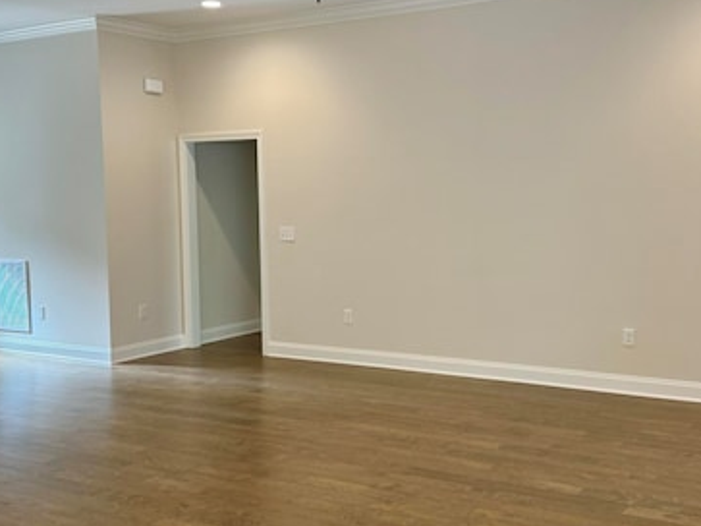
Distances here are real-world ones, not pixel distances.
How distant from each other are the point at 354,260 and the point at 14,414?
2.77 metres

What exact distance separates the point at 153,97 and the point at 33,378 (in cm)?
266

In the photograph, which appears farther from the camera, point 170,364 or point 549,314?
point 170,364

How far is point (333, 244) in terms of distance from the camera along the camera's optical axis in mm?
7028

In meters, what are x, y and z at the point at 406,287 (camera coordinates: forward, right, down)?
(6.66, 0.45, 0.19)

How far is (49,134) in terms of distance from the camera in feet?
24.9

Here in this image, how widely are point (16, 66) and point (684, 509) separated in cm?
680

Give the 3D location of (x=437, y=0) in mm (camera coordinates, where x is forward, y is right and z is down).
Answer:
(6281, 667, -2001)

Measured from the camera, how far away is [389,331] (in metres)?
6.79

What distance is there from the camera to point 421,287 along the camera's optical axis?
657cm

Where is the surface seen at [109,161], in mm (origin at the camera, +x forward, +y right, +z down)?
(7302, -2072, -877)

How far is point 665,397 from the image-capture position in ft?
18.2

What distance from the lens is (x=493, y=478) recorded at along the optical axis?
4.11m

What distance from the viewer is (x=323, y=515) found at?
3717mm

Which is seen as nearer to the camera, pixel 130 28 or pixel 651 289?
pixel 651 289

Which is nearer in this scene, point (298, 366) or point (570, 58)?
point (570, 58)

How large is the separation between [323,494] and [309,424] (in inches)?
48.5

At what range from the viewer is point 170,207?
7.87 meters

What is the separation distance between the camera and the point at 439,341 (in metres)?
6.54

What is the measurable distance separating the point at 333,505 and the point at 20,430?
2.46 metres

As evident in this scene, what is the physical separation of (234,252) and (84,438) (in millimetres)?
3616
